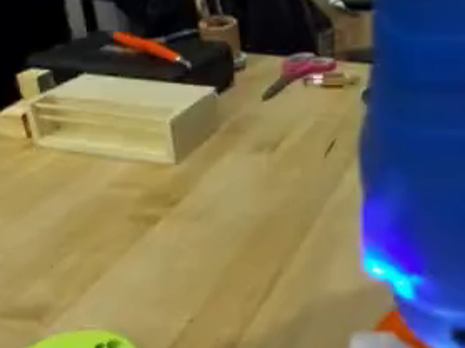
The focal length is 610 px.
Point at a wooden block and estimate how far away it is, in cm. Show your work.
Position in the image: (144, 120)
Endpoints: (30, 107), (214, 128)
Size in pixels = sqrt((214 - 30)^2 + (128 - 107)^2) = 185 px
Real size ≈ 20.9 cm
Depth = focal length * real size / size in pixels = 610 * 20.9 / 185 = 68.9 cm
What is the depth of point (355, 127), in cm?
74.6
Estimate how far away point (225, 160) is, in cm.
66.6
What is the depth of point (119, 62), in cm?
78.0
